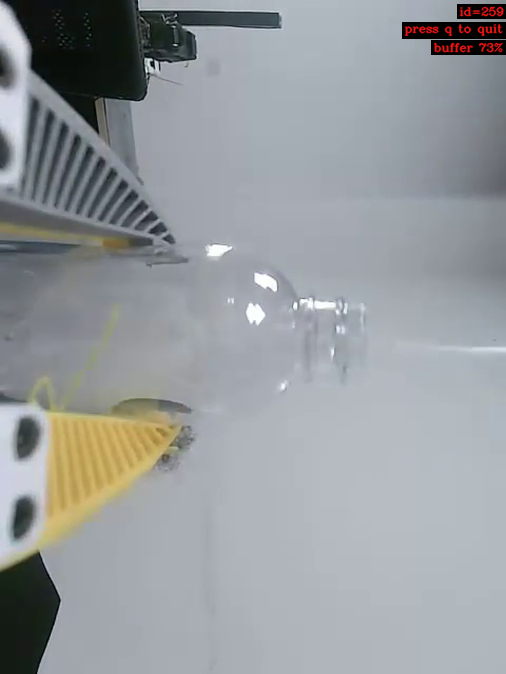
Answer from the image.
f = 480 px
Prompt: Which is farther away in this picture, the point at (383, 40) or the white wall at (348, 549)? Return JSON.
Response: {"result": "point at (383, 40)"}

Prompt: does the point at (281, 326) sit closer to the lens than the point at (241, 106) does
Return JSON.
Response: {"result": true}

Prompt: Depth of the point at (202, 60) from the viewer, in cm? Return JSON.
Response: {"result_cm": 202}

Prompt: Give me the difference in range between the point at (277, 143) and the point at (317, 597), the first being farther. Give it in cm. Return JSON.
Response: {"result_cm": 114}

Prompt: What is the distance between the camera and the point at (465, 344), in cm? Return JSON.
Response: {"result_cm": 164}

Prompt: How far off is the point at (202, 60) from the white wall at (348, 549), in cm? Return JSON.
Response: {"result_cm": 192}

